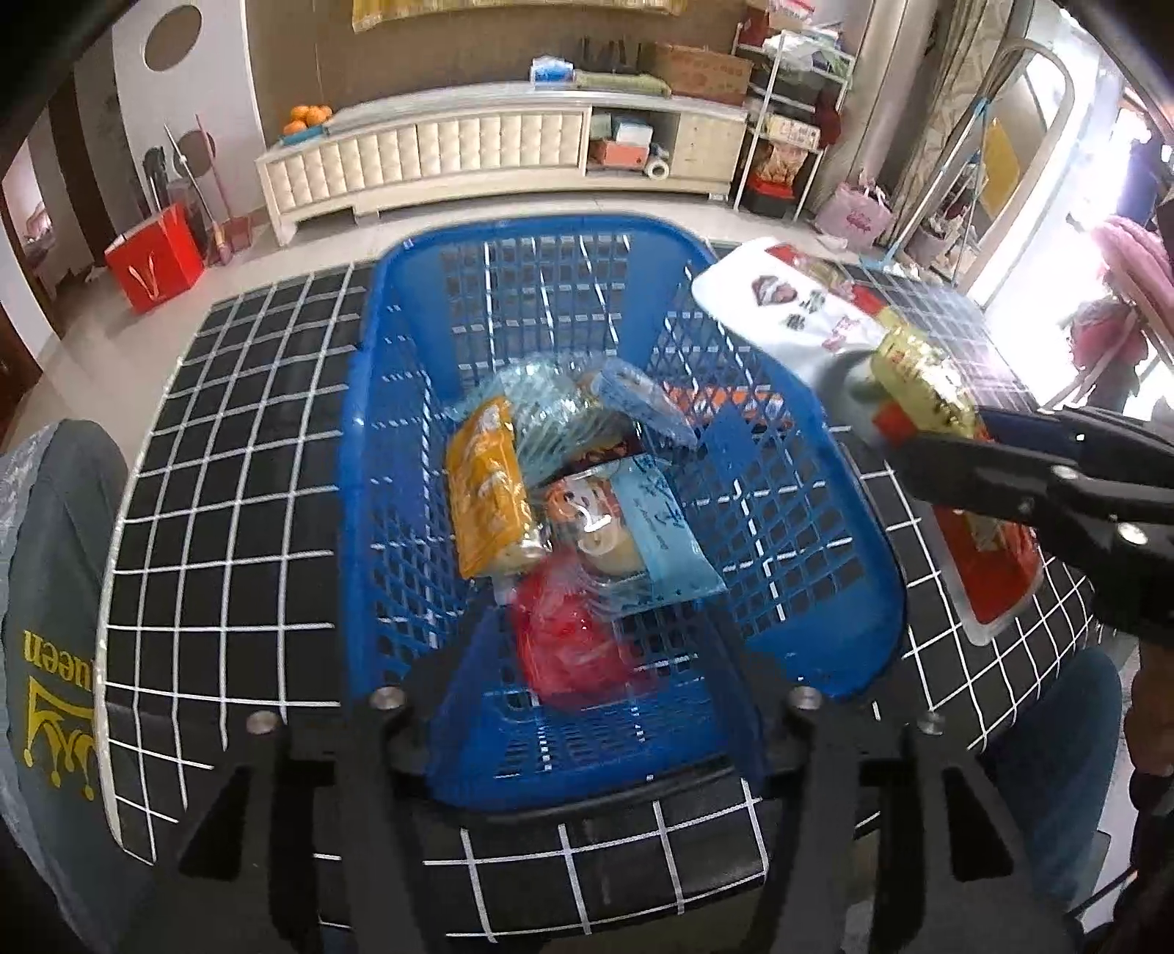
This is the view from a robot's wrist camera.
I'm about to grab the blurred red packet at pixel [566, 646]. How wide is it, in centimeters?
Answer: Approximately 4.8 cm
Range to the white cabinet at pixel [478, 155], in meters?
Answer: Approximately 1.142 m
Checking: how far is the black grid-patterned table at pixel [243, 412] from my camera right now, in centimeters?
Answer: Approximately 28.8 cm
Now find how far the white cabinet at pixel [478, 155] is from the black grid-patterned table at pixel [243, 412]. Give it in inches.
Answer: Approximately 53.3 in
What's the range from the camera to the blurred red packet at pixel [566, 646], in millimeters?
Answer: Approximately 213 mm
